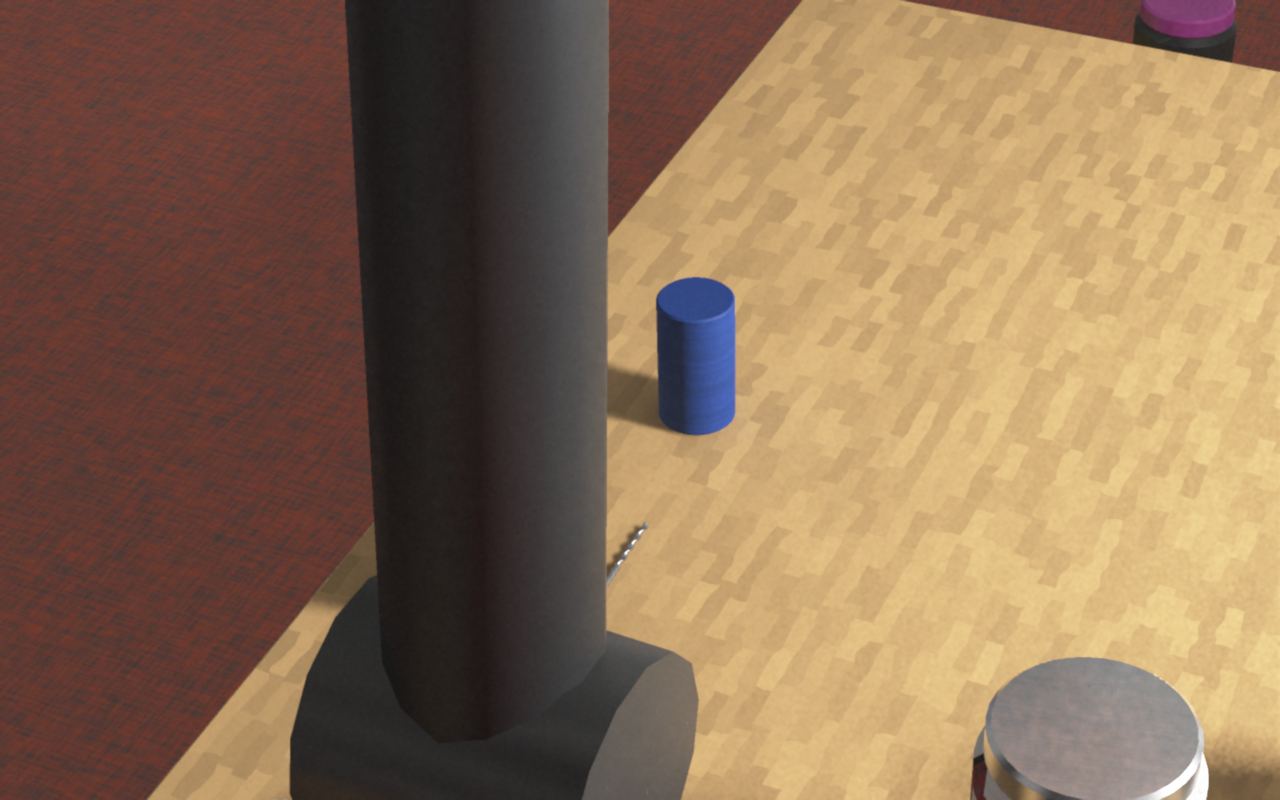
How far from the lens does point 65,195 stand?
3154 mm

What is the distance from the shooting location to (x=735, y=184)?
4.644 ft

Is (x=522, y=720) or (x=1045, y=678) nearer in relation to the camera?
(x=522, y=720)

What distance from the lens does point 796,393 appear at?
1.265 metres

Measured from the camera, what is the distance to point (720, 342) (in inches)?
47.69

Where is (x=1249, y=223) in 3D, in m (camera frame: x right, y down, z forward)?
(0.319, -0.092, 1.374)

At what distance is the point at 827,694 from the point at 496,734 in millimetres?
245

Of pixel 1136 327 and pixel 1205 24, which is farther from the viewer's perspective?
pixel 1205 24

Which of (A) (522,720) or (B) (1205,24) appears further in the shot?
(B) (1205,24)

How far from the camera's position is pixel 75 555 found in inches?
103.06

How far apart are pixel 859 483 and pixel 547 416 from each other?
1.337ft

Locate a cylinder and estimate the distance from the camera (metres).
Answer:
[696, 355], 1.211 metres

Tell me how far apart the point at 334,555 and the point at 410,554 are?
1.769 metres

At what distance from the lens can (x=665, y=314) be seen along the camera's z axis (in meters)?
1.206

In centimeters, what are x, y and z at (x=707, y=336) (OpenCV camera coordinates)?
(3.1, -2.9, 120.5)

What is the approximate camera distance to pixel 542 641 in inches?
34.28

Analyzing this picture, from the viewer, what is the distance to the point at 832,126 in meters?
1.461

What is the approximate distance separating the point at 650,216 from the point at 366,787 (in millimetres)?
546
